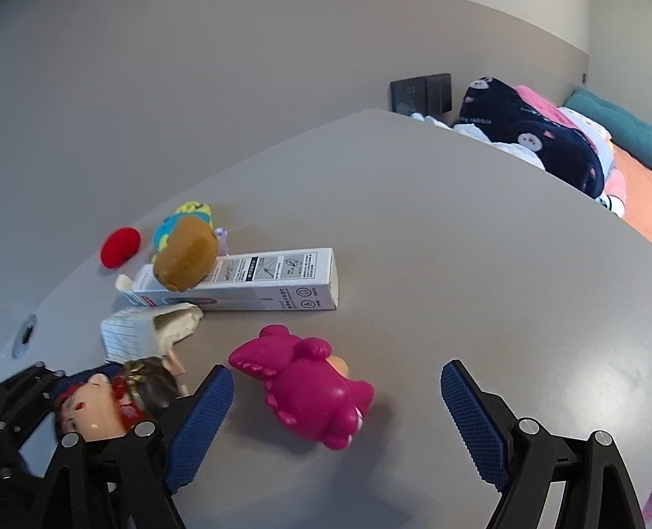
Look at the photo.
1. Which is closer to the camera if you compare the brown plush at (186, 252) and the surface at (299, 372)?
It's the surface at (299, 372).
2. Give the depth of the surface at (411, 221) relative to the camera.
21.6 centimetres.
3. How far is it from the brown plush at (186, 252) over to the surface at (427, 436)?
Best guess: 15.4 centimetres.
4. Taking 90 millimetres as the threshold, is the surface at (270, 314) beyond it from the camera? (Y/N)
Y
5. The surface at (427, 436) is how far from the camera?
It's about 11.3 centimetres away.
